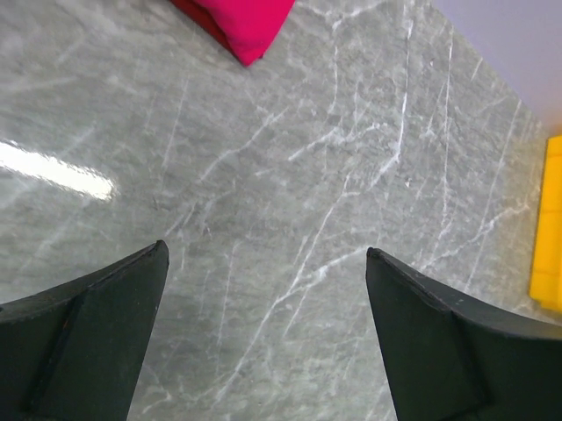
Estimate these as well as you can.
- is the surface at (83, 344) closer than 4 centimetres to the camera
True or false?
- False.
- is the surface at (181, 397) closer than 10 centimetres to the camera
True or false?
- False.
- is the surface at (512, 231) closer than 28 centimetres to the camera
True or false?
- False.
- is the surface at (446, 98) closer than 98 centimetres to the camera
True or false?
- True.
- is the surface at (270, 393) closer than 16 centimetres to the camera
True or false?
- False.
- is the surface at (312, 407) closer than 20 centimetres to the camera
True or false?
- False.
